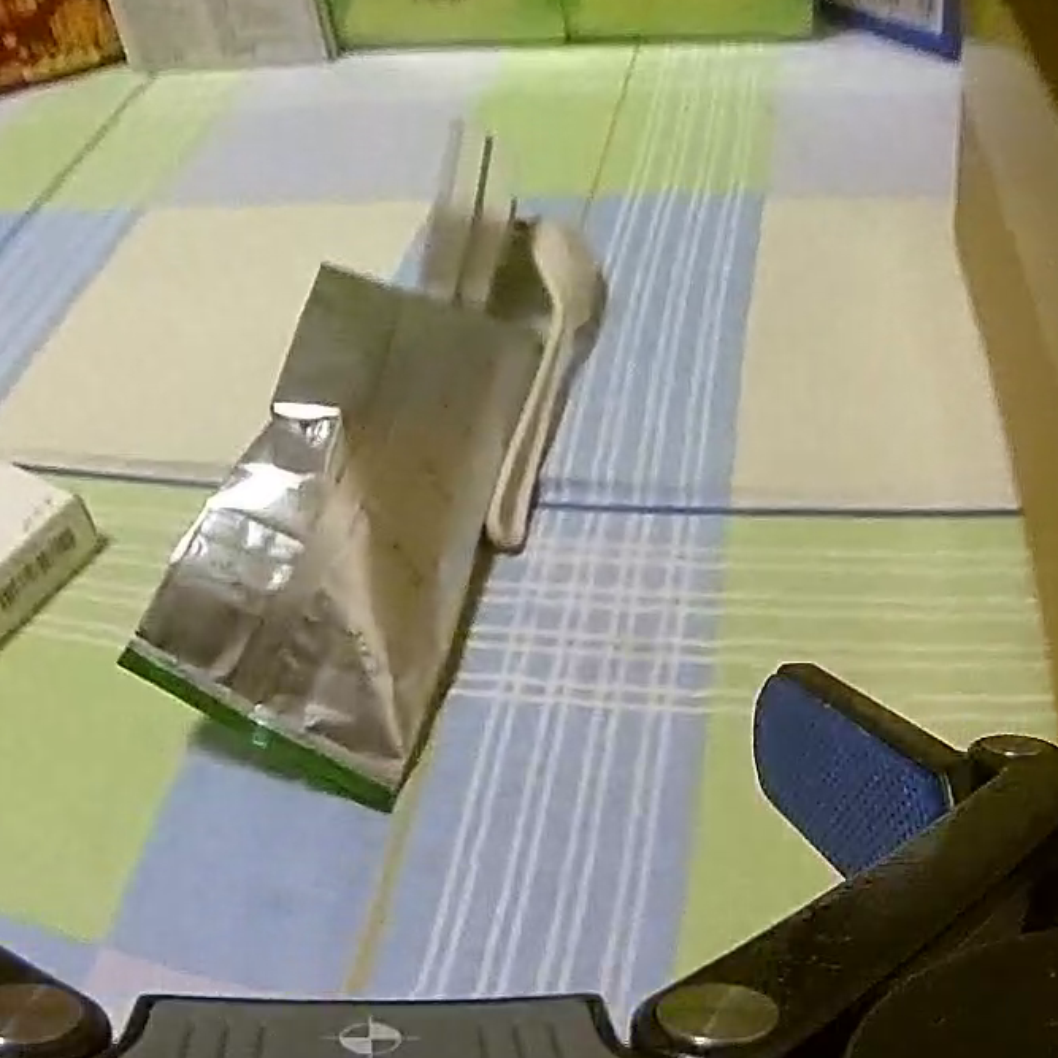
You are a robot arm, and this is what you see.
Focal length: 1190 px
What does the foil pouch seen at (305,611) measure across?
[1] 7.8 cm [2] 30.1 cm [3] 15.3 cm [4] 59.1 cm
-> [1] 7.8 cm
